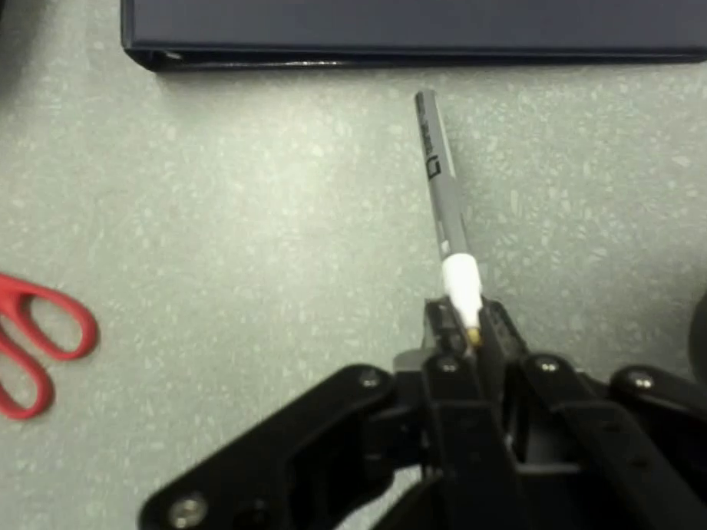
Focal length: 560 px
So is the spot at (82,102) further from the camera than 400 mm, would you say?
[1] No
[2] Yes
[1]
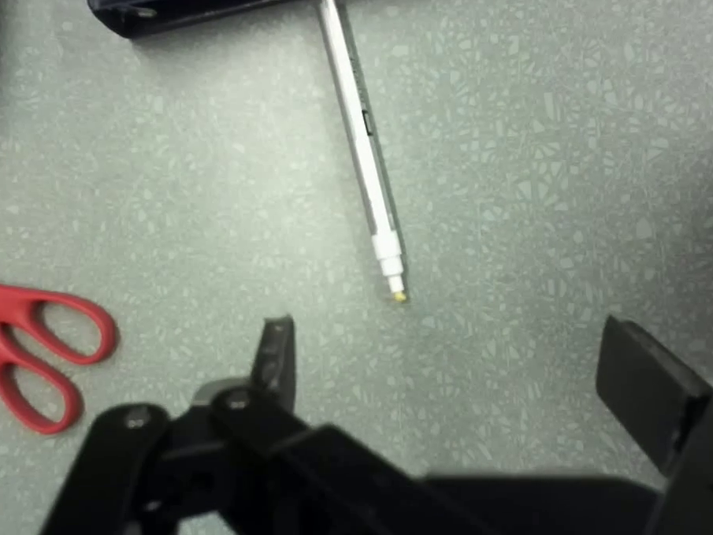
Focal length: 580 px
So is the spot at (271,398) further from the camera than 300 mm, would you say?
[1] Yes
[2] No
[2]
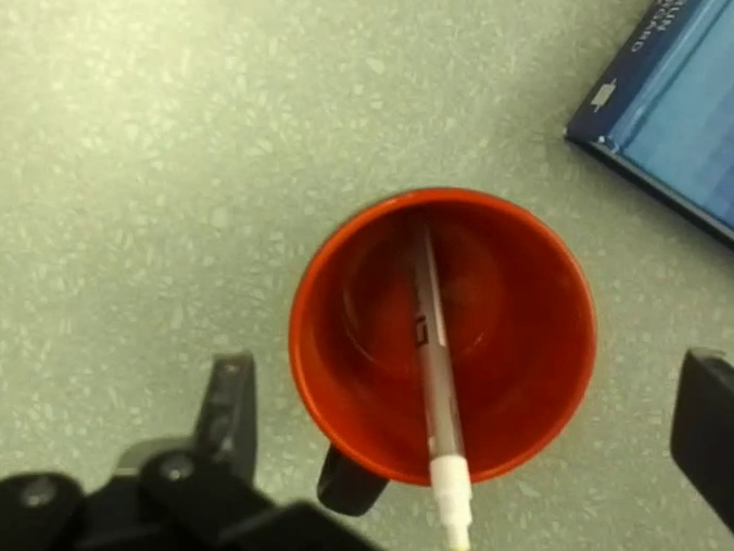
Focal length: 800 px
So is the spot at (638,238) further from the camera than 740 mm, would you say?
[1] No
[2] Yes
[1]
